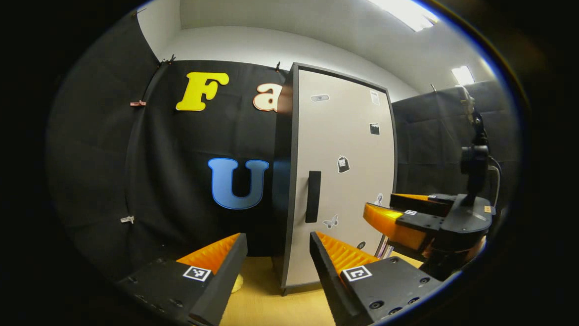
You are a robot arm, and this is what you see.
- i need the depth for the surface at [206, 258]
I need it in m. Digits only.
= 0.086
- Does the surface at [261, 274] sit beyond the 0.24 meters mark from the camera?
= yes
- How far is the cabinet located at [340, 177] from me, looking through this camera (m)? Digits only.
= 0.418
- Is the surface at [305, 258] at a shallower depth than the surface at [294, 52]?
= yes
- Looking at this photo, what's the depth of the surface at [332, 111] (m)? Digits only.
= 0.420
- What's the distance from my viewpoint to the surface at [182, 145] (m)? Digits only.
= 0.668
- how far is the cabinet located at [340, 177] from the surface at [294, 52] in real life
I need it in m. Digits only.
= 1.247
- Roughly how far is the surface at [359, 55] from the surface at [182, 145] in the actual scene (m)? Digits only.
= 1.925
